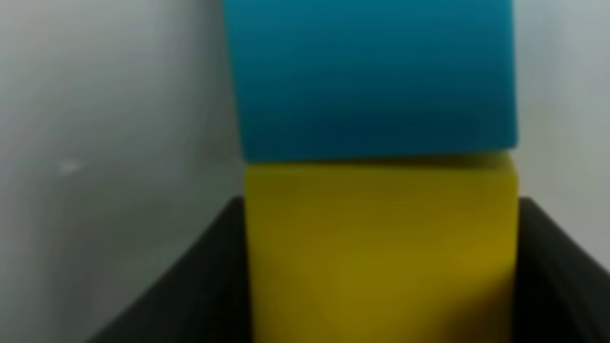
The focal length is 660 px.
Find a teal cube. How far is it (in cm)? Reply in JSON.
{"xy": [365, 6], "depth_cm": 9.2}
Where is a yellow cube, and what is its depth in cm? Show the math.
Location: (383, 253)
Endpoints: (248, 247), (516, 247)
Apparent size = 516 - 248 = 268 px
Real size ≈ 3.9 cm
Depth = focal length · real size / apparent size = 660 · 3.9 / 268 = 9.6 cm
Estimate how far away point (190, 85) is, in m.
0.14
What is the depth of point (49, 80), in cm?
14.0
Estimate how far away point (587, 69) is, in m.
0.14
